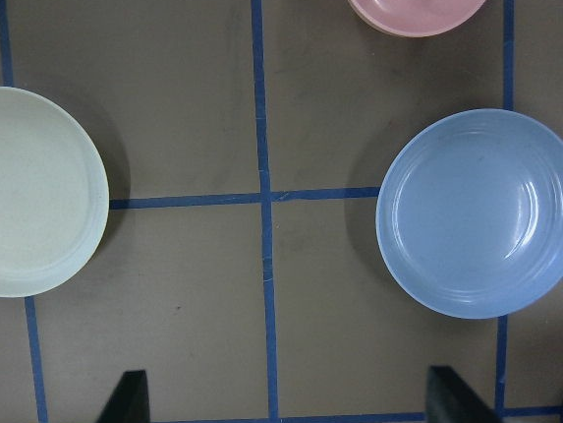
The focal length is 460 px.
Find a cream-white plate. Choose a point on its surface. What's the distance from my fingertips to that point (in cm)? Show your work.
Where the fingertips would meet: at (284, 378), depth ≈ 16.0 cm
Cream-white plate: at (12, 190), depth ≈ 45.2 cm
Forward = object depth − fingertip depth = 45.2 − 16.0 = 29.2 cm
Right of the fingertips ≈ -24.8 cm
Down from the fingertips ≈ -8.1 cm
Distance = √(forward² + right² + down²) = √(29.2² + (-24.8)² + (-8.1)²) = 39.2 cm
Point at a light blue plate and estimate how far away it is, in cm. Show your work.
Location: (471, 214)
Edge pixels: (469, 110), (469, 319)
Span in the image = 319 − 110 = 209 px
Real span ≈ 20.1 cm
Distance = focal length × real span / span in the image = 460 × 20.1 / 209 = 44.2 cm
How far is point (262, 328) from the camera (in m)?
0.472
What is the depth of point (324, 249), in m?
0.462
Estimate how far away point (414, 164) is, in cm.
44.2
